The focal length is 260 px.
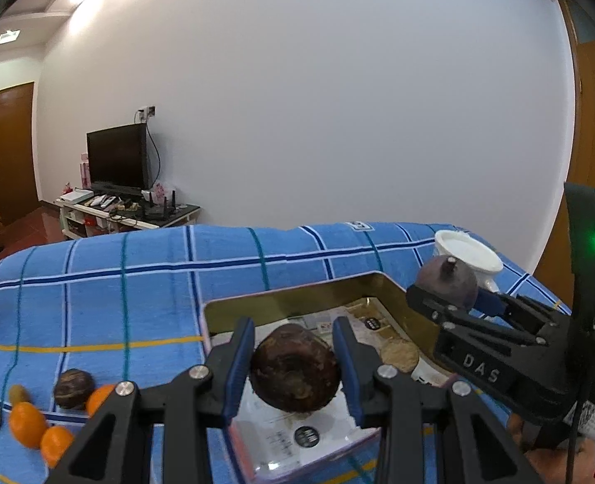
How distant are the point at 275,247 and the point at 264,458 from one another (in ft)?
0.708

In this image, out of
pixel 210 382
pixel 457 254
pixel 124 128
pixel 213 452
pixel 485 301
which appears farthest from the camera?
pixel 124 128

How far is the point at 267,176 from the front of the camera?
1270mm

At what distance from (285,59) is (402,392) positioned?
133.6 cm

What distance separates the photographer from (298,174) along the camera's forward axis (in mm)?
1221

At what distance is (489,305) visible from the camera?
151mm

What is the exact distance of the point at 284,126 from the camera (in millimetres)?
1146

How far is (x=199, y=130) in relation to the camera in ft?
4.182

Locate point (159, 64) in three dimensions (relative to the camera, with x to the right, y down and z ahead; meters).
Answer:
(-0.880, -1.177, 1.163)

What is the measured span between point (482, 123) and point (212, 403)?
1.303 metres

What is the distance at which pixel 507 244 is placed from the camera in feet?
3.187

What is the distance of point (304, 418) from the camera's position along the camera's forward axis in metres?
0.156

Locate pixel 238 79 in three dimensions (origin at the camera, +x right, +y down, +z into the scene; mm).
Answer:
(-304, -859, 1108)

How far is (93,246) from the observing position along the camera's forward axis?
222 mm

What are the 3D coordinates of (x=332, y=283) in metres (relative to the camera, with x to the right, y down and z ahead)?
(0.036, 0.042, 0.254)

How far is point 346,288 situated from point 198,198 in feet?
4.532

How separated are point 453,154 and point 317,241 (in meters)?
1.014

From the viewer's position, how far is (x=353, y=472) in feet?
0.383

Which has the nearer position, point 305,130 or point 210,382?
point 210,382

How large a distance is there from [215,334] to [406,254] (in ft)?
0.914

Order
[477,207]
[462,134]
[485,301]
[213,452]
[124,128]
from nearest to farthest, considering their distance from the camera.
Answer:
[213,452] < [485,301] < [462,134] < [477,207] < [124,128]

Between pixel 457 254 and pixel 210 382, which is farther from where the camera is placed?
pixel 457 254

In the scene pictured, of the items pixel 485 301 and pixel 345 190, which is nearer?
pixel 485 301
